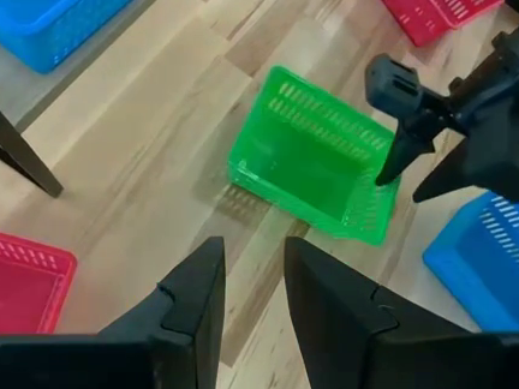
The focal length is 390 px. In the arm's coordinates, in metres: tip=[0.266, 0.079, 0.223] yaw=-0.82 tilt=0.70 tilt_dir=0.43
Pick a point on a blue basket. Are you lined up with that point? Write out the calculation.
Blue basket: at (501, 261)
Where the gripper would land if lowered vertically: (163, 294)
Offset right in the image ~ 0.371 m
Offset up in the image ~ 0.040 m
Image right, in the arm's axes = (cos(yaw), sin(yaw)) = (cos(-0.82), sin(-0.82)) = (0.682, -0.731)
Image up, in the arm's axes = (-sin(yaw), cos(yaw)) = (0.731, 0.682)
Move = offset right * image right + offset up * image up = 0.371 * (0.682, -0.731) + 0.040 * (0.731, 0.682) = (0.282, -0.244) m
Target = tip + move = (0.266, 0.079) + (0.282, -0.244) = (0.548, -0.165) m
Distance to move = sqrt(0.282**2 + (-0.244)**2) = 0.373 m
Lined up (within 0.02 m)? 0.373 >= 0.02, so no
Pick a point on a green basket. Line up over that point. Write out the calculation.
Green basket: at (309, 154)
Where the gripper would land if lowered vertically: (163, 294)
Offset right in the image ~ 0.144 m
Offset up in the image ~ 0.144 m
Image right, in the arm's axes = (cos(yaw), sin(yaw)) = (cos(-0.82), sin(-0.82)) = (0.682, -0.731)
Image up, in the arm's axes = (-sin(yaw), cos(yaw)) = (0.731, 0.682)
Move = offset right * image right + offset up * image up = 0.144 * (0.682, -0.731) + 0.144 * (0.731, 0.682) = (0.203, -0.007) m
Target = tip + move = (0.266, 0.079) + (0.203, -0.007) = (0.469, 0.072) m
Distance to move = sqrt(0.203**2 + (-0.007)**2) = 0.203 m
Already lined up (within 0.02 m)? 0.203 >= 0.02, so no
